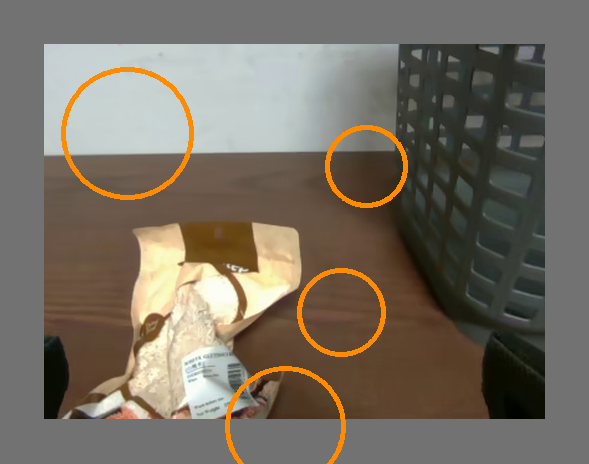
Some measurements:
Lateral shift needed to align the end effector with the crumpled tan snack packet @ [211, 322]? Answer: Just about 31 millimeters left.
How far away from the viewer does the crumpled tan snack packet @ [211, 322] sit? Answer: Close to 277 millimeters.
